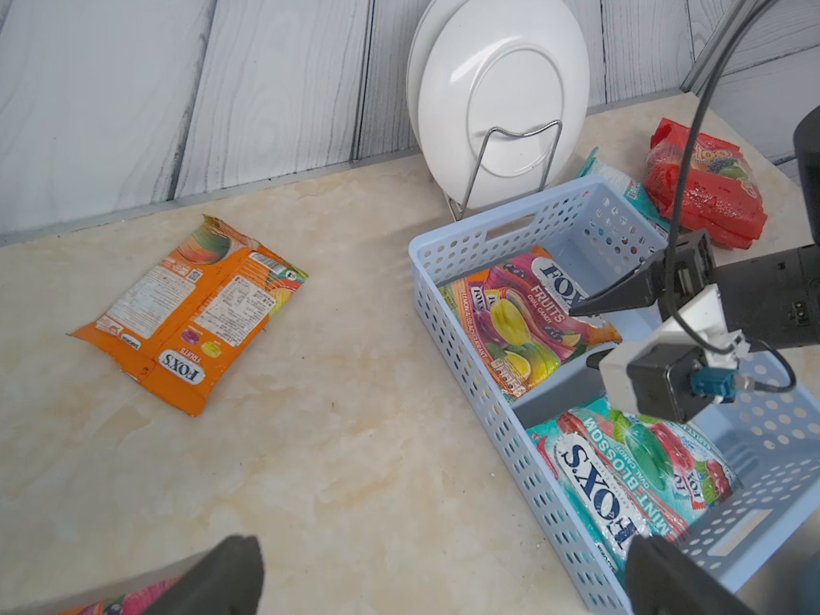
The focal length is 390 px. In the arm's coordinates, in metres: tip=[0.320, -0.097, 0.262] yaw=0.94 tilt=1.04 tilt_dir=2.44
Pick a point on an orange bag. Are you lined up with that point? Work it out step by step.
Orange bag: pixel (185, 321)
Where the gripper would land if it went straight down: (392, 576)
Offset right in the picture ~ -0.201 m
Offset up in the picture ~ 0.185 m
Picture right, in the arm's axes = (cos(yaw), sin(yaw)) = (cos(0.94), sin(0.94)) = (0.590, 0.808)
Picture up, in the arm's axes = (-sin(yaw), cos(yaw)) = (-0.808, 0.590)
Move = offset right * picture right + offset up * picture up = -0.201 * (0.590, 0.808) + 0.185 * (-0.808, 0.590) = (-0.268, -0.053) m
New position = tip + move = (0.320, -0.097) + (-0.268, -0.053) = (0.052, -0.150) m
Length of the move = sqrt((-0.268)**2 + (-0.053)**2) = 0.273 m
Lined up (within 0.02 m)? 0.273 >= 0.02, so no
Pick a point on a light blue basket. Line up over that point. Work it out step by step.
Light blue basket: pixel (785, 444)
Where the gripper would land if it went straight down: (392, 576)
Offset right in the picture ~ 0.352 m
Offset up in the picture ~ 0.096 m
Picture right, in the arm's axes = (cos(yaw), sin(yaw)) = (cos(0.94), sin(0.94)) = (0.590, 0.808)
Picture up, in the arm's axes = (-sin(yaw), cos(yaw)) = (-0.808, 0.590)
Move = offset right * picture right + offset up * picture up = 0.352 * (0.590, 0.808) + 0.096 * (-0.808, 0.590) = (0.130, 0.341) m
New position = tip + move = (0.320, -0.097) + (0.130, 0.341) = (0.450, 0.244) m
Length of the move = sqrt(0.130**2 + 0.341**2) = 0.365 m
Already lined up (within 0.02 m)? 0.365 >= 0.02, so no
